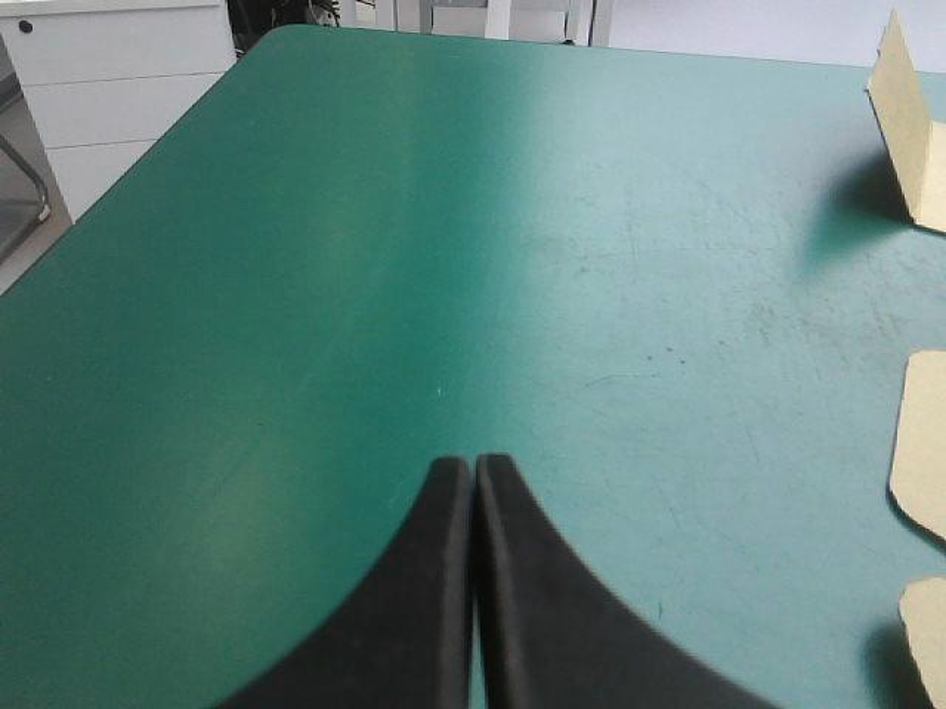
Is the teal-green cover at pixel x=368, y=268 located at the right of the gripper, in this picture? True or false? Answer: False
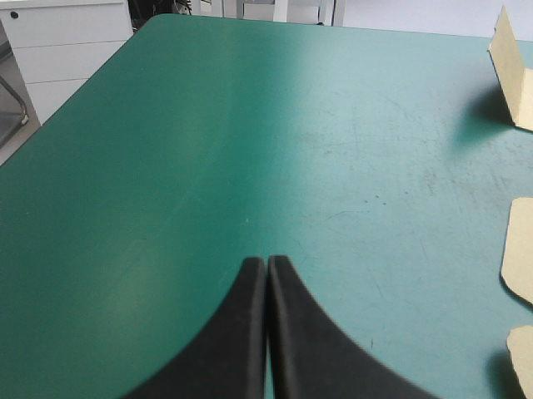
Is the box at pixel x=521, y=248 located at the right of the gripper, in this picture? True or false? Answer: True
